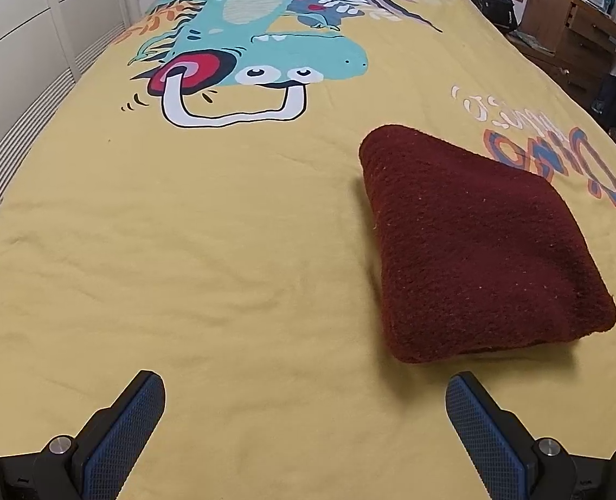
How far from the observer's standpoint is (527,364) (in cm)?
27.0

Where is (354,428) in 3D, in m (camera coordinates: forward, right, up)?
(0.247, 0.039, -0.146)

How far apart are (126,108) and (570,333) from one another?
0.736 m

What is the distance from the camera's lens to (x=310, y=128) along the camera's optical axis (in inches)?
17.98

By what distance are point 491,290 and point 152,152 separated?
45.5cm

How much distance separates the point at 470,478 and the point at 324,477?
12.9cm

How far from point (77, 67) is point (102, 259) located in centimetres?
125.8

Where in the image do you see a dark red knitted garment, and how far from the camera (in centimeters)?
(480,247), 25.6 centimeters

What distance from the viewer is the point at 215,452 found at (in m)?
0.231

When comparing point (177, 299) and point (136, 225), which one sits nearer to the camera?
point (177, 299)

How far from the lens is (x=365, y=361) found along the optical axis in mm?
280

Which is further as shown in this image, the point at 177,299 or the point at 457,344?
the point at 177,299

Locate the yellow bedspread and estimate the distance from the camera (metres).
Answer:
[193, 264], 0.331 metres

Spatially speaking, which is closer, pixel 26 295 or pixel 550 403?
pixel 550 403

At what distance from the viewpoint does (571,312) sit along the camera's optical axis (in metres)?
0.238

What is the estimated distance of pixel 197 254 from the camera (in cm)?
33.7

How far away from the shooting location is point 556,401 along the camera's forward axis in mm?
245

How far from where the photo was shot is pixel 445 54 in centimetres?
68.5

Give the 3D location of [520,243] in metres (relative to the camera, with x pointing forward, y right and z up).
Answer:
(0.263, 0.194, 0.009)
